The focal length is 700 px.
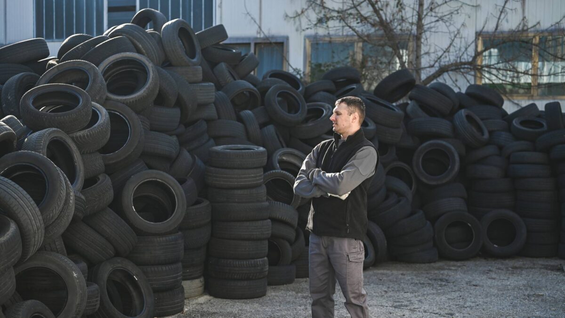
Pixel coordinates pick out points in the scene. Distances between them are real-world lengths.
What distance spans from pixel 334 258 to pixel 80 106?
316 centimetres

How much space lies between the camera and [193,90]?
30.7 ft

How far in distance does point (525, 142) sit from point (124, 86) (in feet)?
20.8

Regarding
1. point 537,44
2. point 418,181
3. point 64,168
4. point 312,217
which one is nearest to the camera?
point 312,217

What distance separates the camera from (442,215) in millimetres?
10500

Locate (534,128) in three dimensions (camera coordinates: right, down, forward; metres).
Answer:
(4.19, -0.50, 11.68)

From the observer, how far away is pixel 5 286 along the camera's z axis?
4.90 meters

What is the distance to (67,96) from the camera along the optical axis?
295 inches

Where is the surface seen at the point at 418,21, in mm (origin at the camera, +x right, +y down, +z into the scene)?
(3276, -3304, 16906)

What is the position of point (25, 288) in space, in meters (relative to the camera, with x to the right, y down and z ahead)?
(-2.08, 1.05, 5.70)

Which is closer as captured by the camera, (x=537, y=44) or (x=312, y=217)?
(x=312, y=217)

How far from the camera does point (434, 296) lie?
8.00 metres

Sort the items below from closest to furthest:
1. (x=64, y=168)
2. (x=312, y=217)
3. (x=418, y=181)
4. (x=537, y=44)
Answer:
1. (x=312, y=217)
2. (x=64, y=168)
3. (x=418, y=181)
4. (x=537, y=44)

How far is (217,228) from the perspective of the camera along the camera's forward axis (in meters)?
8.02

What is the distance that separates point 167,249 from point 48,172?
1733 mm

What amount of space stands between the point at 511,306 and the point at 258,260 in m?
2.79

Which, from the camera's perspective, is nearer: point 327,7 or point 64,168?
point 64,168

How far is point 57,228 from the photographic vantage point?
5707 millimetres

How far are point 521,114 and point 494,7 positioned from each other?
5.43 m

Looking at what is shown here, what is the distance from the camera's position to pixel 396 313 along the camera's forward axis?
286 inches

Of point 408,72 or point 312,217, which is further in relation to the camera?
point 408,72

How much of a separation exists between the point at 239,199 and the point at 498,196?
486 cm

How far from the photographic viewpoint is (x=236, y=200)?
7969mm
